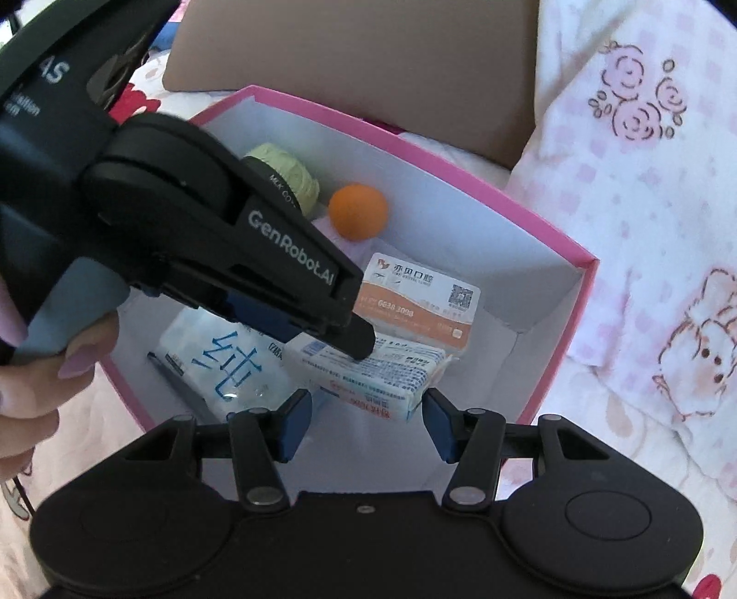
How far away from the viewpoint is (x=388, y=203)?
0.763 feet

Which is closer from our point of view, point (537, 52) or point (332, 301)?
point (332, 301)

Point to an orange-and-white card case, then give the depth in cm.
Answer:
(424, 300), 22.3 cm

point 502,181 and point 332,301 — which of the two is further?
point 502,181

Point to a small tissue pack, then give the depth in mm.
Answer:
(373,378), 136 mm

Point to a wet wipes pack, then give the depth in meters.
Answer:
[226, 364], 0.214 meters

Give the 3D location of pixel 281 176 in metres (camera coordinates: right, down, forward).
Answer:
(-0.062, -0.106, 0.232)

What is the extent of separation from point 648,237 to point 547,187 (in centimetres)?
7.9

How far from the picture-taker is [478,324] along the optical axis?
248mm

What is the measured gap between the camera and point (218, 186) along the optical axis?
63mm

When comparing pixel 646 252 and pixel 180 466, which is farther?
pixel 646 252

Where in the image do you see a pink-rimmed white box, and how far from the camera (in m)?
(544, 231), 0.162 m

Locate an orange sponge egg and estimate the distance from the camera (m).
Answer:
[358, 212], 0.231 m

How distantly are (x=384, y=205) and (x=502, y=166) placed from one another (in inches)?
6.59

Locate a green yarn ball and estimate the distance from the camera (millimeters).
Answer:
(286, 178), 234 millimeters

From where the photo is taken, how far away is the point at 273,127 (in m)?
0.244

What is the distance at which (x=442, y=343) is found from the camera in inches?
8.36

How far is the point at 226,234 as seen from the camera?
0.218 feet

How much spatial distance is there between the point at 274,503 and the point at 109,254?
0.250 ft

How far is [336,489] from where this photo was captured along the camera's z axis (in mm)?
204

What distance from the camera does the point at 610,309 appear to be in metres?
0.191

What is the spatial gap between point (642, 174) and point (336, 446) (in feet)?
0.909

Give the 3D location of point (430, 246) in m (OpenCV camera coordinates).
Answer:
(0.046, -0.053, 0.238)
